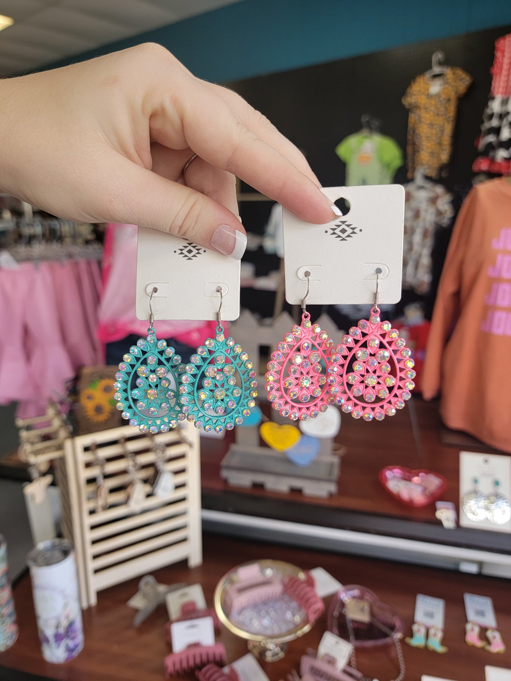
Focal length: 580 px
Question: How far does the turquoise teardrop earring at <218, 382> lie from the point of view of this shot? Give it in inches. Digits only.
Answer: 10.0

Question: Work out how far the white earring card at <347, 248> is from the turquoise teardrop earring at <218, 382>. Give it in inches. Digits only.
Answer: 3.2

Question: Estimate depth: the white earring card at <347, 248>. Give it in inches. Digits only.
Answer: 9.4

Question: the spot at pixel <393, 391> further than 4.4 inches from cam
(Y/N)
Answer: Y

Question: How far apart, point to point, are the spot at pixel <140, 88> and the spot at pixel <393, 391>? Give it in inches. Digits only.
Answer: 6.3

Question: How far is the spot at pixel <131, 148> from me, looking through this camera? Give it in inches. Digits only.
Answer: 9.0

